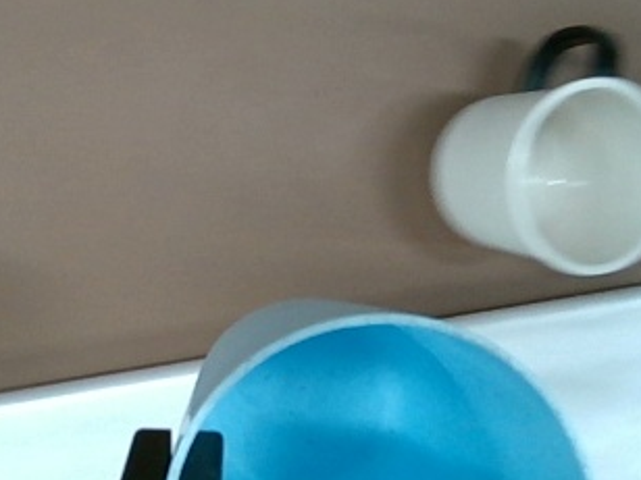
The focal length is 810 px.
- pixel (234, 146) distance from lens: 42.3 centimetres
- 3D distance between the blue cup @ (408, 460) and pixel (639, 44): 39.2 centimetres
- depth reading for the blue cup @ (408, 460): 19.7 centimetres
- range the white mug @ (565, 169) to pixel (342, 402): 31.0 centimetres
